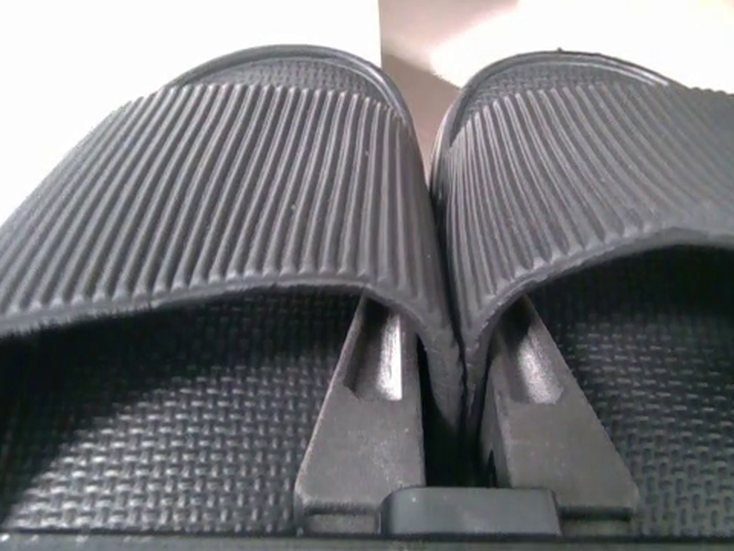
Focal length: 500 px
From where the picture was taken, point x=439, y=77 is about 17 inches away.
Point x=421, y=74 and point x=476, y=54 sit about 2 inches from each other.
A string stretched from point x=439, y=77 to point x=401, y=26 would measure 2 inches.
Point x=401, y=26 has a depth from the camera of 17 inches.
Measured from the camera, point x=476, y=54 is 17 inches away.
